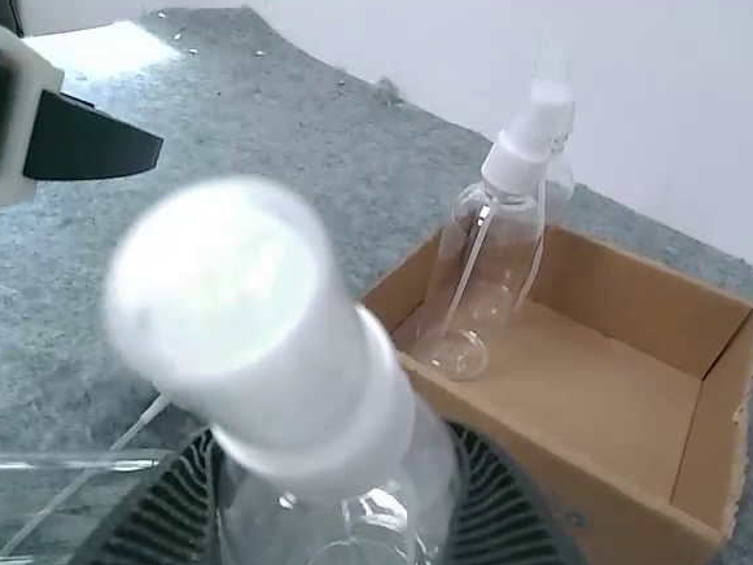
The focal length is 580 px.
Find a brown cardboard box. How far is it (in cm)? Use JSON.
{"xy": [613, 389], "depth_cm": 29.7}
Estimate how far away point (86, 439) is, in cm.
24.0
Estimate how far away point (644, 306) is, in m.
0.307
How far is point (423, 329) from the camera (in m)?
0.312
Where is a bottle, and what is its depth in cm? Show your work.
Location: (490, 249)
Edge pixels: (448, 219), (540, 244)
Size in the image = sqrt((540 - 448)^2 + (244 - 219)^2) = 95 px
Physical size ≈ 4.4 cm
Depth = focal length * physical size / size in the image = 580 * 4.4 / 95 = 26.9 cm
